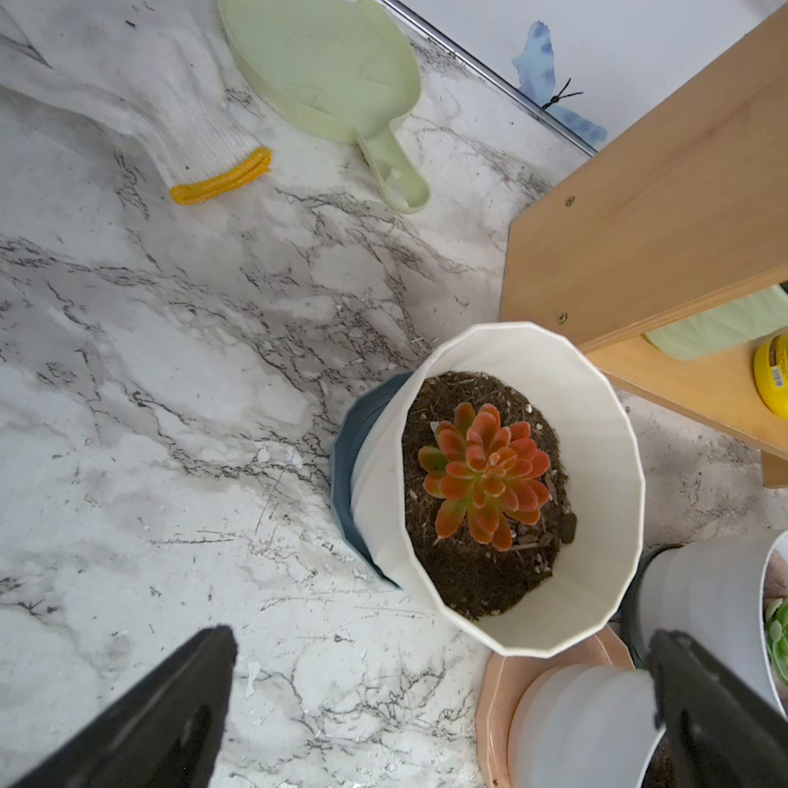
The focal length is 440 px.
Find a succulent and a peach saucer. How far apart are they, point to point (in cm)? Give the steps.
Succulent: at (484, 466), depth: about 20.8 cm
Peach saucer: at (511, 674), depth: about 30.1 cm
Gap in the image plane: about 14.8 cm
Depth gap = 30.1 - 20.8 = 9.3 cm
Straight-line distance = sqrt(gap in the image plane^2 + depth gap^2) = sqrt(14.8^2 + 9.3^2) = 17.5 cm
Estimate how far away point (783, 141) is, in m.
0.213
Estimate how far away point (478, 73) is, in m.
0.465
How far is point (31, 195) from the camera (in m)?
0.241
